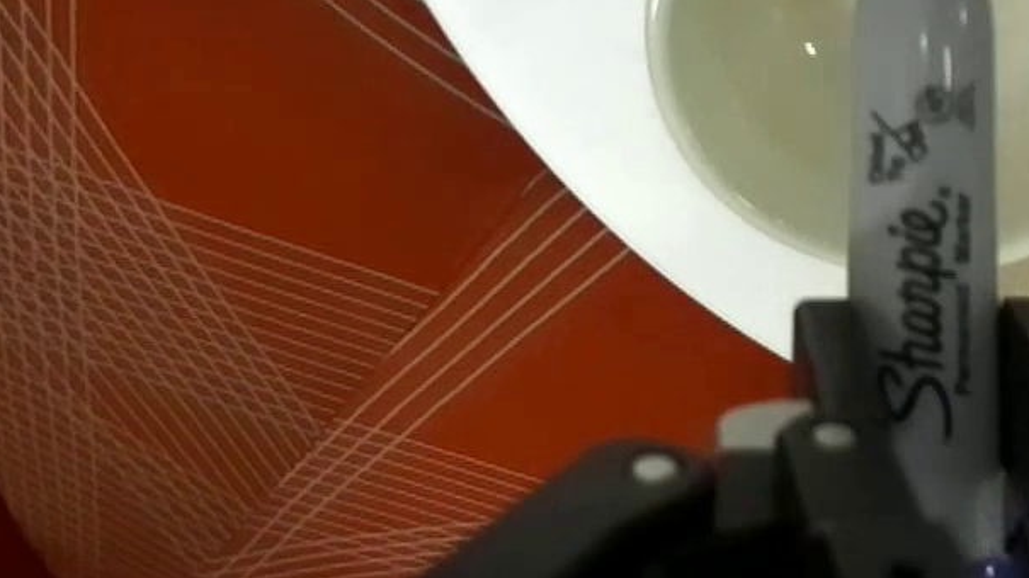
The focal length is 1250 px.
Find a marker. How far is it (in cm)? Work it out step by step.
Location: (926, 89)
Endpoints: (847, 276), (996, 270)
Span in the image = √((996 - 847)² + (276 - 270)²) = 149 px
Actual span ≈ 2.0 cm
Distance = focal length × actual span / span in the image = 1250 × 2.0 / 149 = 16.8 cm
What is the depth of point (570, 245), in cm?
71.0
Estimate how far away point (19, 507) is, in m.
0.899
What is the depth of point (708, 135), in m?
0.308
